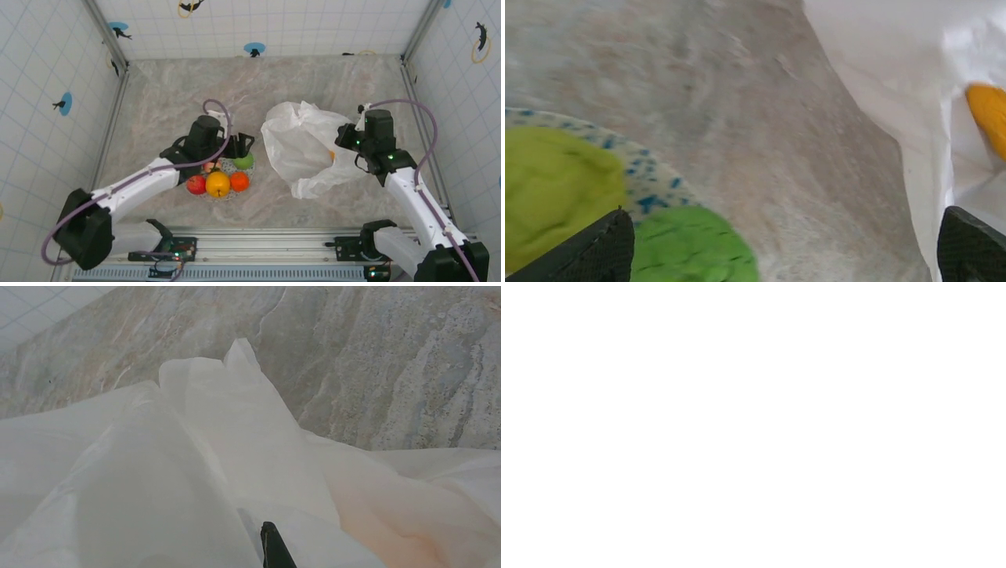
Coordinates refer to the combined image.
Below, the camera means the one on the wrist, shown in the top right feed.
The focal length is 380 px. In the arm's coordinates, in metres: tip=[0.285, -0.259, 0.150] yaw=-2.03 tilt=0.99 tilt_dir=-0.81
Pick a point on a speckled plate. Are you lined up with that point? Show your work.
Speckled plate: pixel (661, 192)
Where the gripper would land if it went straight down: (696, 246)
Offset right in the picture ≈ -0.008 m
Offset up in the picture ≈ 0.030 m
Picture right, in the arm's axes = (cos(yaw), sin(yaw)) = (cos(-2.03), sin(-2.03)) = (-0.443, -0.896)
Picture up, in the arm's axes = (-sin(yaw), cos(yaw)) = (0.896, -0.443)
Move = offset right · picture right + offset up · picture up = -0.008 · (-0.443, -0.896) + 0.030 · (0.896, -0.443) = (0.030, -0.006) m
Goal = tip + move = (0.285, -0.259) + (0.030, -0.006) = (0.315, -0.265) m
Distance to move = √(0.030² + (-0.006)²) = 0.031 m
Lined up (within 0.02 m)? 0.031 ≥ 0.02, so no
